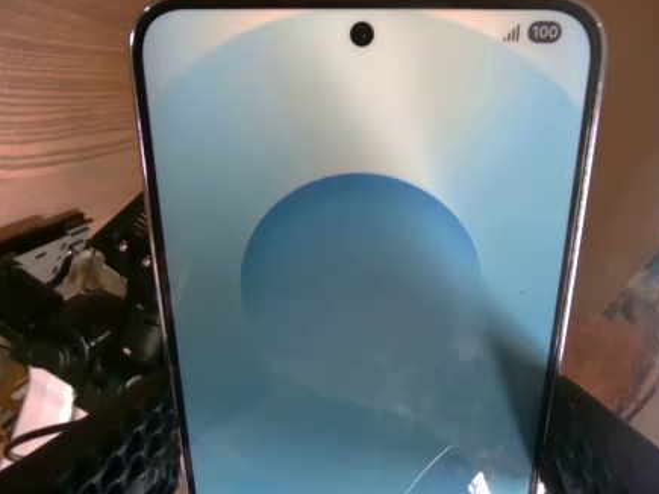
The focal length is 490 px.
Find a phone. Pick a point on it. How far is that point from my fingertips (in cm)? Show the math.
Where the fingertips would meet: at (358, 396), depth ~ 9.5 cm
Phone: at (367, 125), depth ~ 7.5 cm
Ahead = object depth - fingertip depth = 7.5 - 9.5 = -2.0 cm
Right of the fingertips ~ 0.2 cm
Down from the fingertips ~ -4.9 cm
Distance = sqrt(ahead**2 + right**2 + down**2) = sqrt((-2.0)**2 + 0.2**2 + (-4.9)**2) = 5.3 cm
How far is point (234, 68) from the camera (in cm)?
7.3
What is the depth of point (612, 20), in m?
0.784
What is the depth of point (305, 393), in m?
0.090
